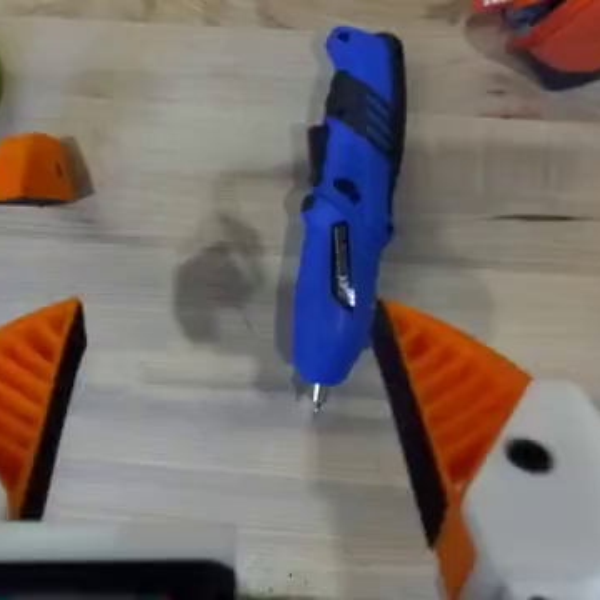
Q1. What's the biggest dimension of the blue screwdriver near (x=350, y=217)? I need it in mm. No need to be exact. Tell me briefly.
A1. Roughly 198 mm at its longest.

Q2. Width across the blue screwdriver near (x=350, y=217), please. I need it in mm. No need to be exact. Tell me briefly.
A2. That'd be about 53 mm.

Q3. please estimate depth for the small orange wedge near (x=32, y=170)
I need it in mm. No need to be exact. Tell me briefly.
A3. Maybe 316 mm.

